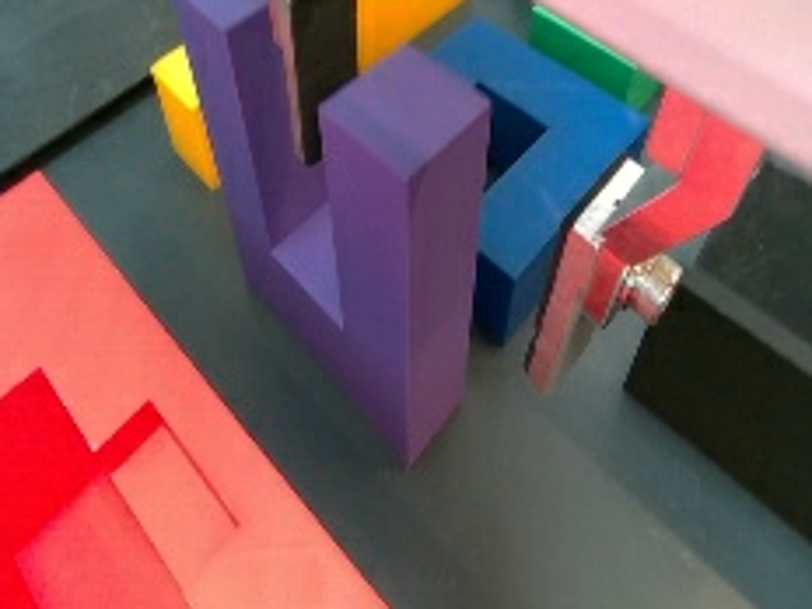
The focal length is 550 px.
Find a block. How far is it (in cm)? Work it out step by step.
Position in the image: (558, 40)
Endpoints: (533, 22), (651, 97)
Span in the image = sqrt((651 - 533)**2 + (97 - 22)**2) = 140 px
Real span ~ 6.9 cm
Distance = focal length * real span / span in the image = 550 * 6.9 / 140 = 27.1 cm
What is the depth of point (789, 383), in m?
0.160
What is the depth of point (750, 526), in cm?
18.5
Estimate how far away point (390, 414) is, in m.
0.188
